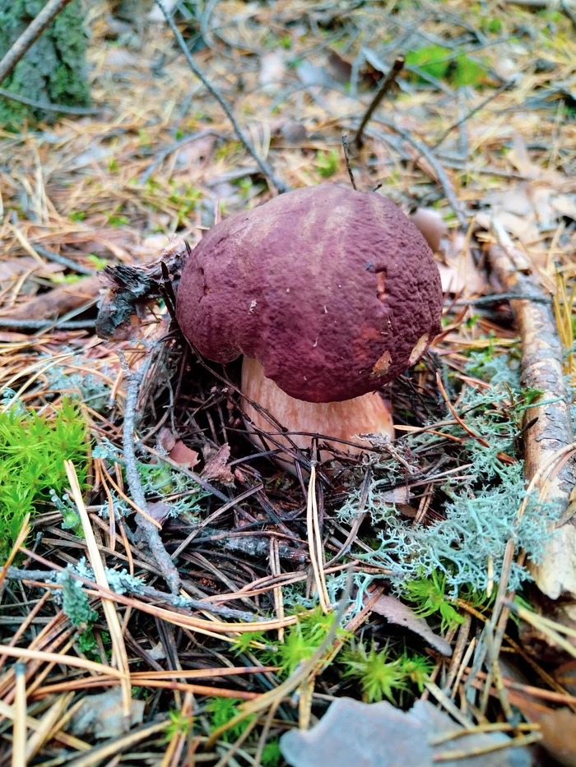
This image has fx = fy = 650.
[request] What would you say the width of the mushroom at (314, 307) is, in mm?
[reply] 91 mm
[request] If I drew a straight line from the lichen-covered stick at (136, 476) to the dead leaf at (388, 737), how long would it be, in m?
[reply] 0.119 m
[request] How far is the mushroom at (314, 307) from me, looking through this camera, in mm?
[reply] 209 mm
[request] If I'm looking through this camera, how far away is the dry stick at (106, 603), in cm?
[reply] 20.2 cm
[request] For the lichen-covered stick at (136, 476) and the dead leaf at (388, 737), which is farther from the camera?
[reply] The lichen-covered stick
